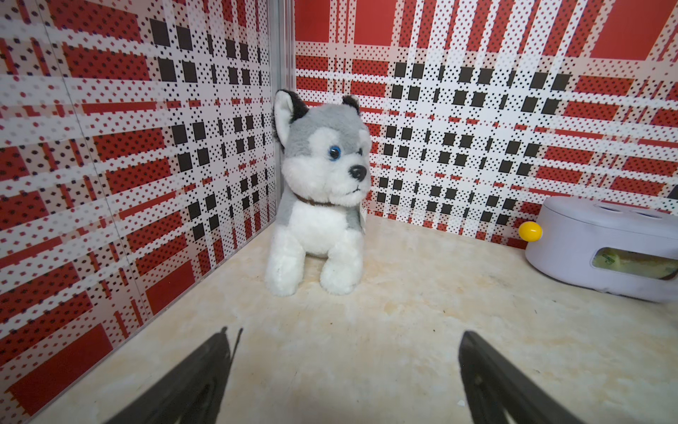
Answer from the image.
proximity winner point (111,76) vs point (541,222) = point (111,76)
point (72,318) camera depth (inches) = 9
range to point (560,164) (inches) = 17
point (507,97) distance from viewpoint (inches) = 16
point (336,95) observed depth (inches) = 19
